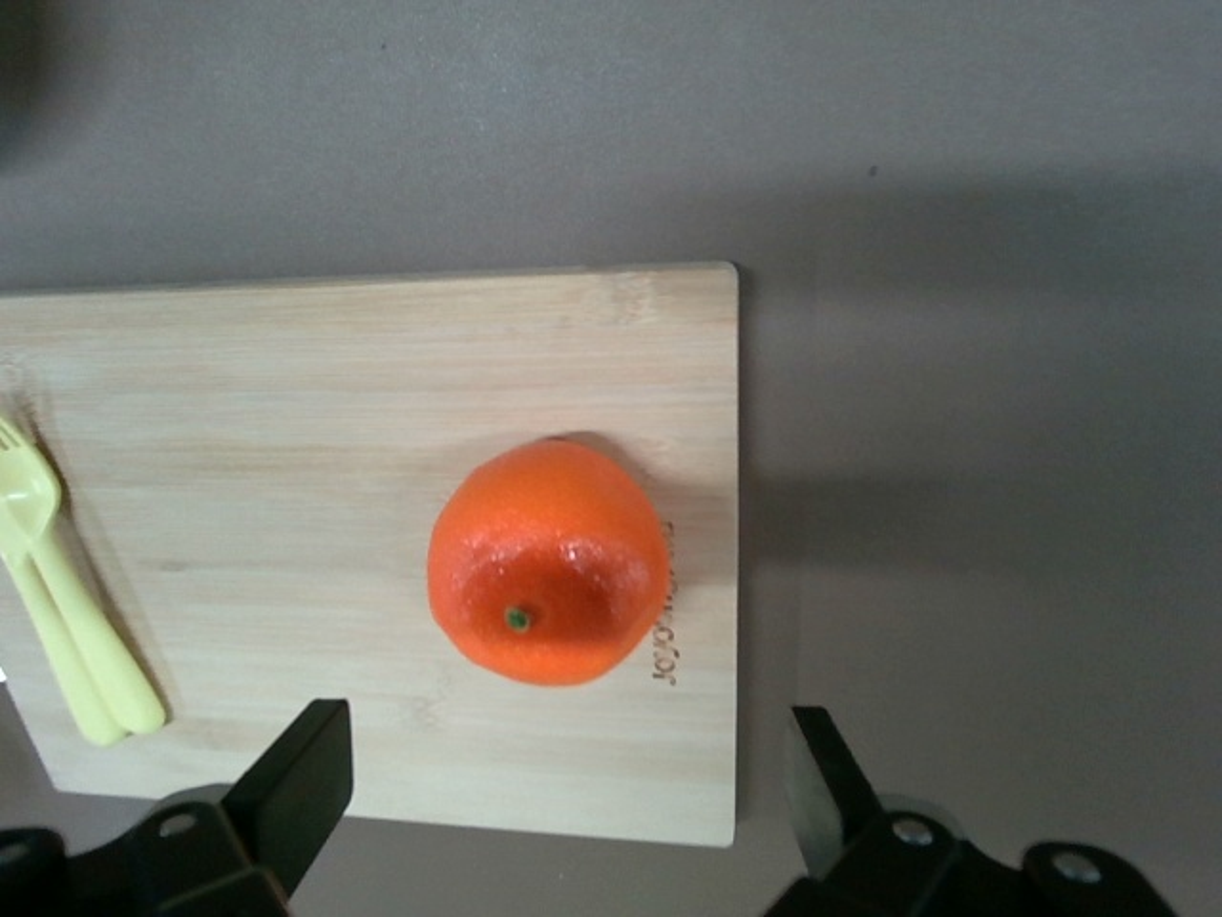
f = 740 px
1. For my lab report, what is the width of the glossy red-orange mandarin at pixel (552, 560)?
a: 0.07 m
b: 0.14 m
a: 0.07 m
